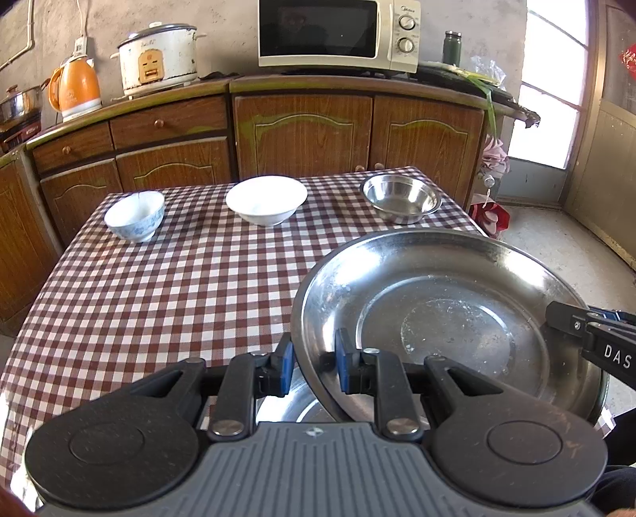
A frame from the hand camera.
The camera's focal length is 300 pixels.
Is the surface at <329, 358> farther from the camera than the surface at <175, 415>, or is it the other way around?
I think the surface at <329, 358>.
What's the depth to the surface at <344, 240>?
52.2 cm or so.
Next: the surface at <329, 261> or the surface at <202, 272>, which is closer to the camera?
That's the surface at <329, 261>.
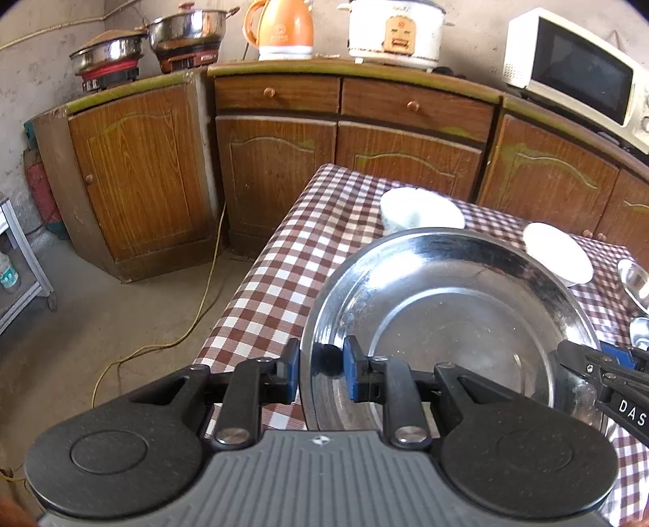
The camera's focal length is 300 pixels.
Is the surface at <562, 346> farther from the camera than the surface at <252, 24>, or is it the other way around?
I think the surface at <252, 24>.
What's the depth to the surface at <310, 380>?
13.3 cm or so.
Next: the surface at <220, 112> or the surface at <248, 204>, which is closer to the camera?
That's the surface at <220, 112>.
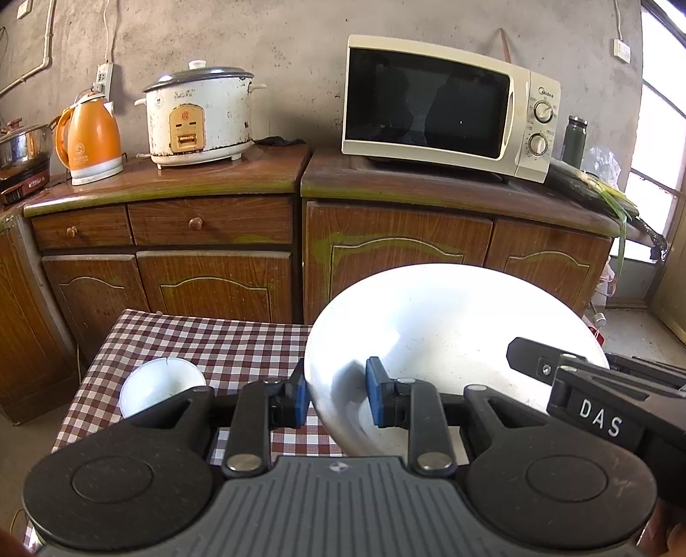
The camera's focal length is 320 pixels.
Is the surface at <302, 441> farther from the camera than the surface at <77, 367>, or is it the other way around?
I think the surface at <77, 367>.
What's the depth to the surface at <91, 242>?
59.7 cm or so.
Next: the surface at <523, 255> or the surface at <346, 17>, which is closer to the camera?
That's the surface at <523, 255>.
